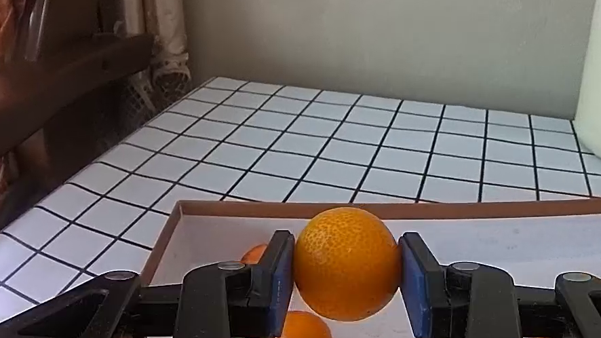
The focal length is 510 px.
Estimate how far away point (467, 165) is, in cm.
43.8
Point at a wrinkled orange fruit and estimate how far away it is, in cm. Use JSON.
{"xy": [346, 264], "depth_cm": 13.5}
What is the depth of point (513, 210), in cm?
29.9
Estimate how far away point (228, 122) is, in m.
0.51
